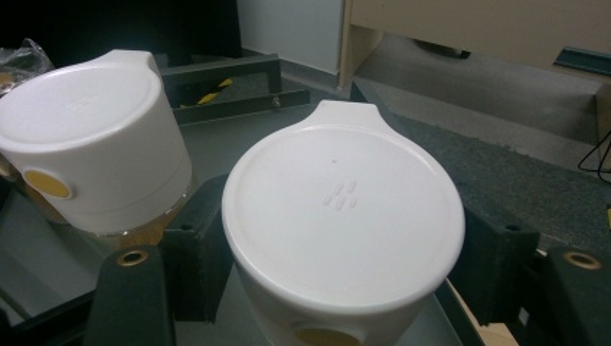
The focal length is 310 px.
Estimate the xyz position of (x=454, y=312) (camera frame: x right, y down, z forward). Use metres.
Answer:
(0.093, 0.086, 0.194)

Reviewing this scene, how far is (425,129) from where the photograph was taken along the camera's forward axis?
1.492 metres

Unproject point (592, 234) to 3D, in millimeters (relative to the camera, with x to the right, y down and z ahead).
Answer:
(1012, 214, 1095)

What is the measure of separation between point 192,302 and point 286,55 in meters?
1.793

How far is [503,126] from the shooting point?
1.515 meters

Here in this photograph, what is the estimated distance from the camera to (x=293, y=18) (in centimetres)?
154.3

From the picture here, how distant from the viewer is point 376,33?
6.251 ft

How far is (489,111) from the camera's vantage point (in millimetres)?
1592

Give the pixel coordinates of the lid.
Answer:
[342,209]

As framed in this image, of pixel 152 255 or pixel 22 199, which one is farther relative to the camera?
pixel 22 199

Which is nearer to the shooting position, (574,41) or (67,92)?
(67,92)

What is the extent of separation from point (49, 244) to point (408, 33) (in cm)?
147.7

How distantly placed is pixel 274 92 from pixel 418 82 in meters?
1.653

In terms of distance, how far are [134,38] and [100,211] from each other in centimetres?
163.3

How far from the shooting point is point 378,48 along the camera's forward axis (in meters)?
2.032

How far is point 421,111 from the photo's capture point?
1596 mm

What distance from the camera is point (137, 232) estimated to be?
0.421 ft

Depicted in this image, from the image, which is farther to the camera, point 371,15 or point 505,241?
point 371,15
